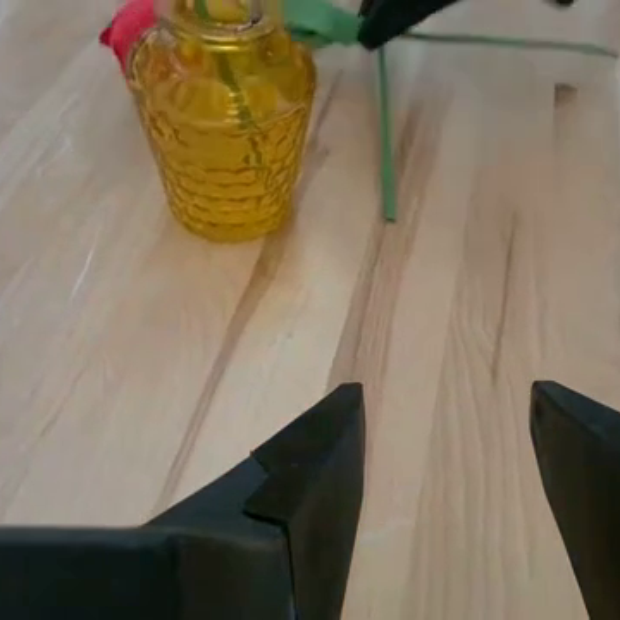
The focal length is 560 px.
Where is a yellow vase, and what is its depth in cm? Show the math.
Pixel: (224, 119)
Opposite edges: (142, 121), (309, 121)
Span in the image = 309 - 142 = 167 px
True span ≈ 6.4 cm
Depth = focal length · true span / span in the image = 560 · 6.4 / 167 = 21.5 cm
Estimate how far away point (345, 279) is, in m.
0.264
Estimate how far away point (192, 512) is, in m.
0.061
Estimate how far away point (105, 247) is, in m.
0.249
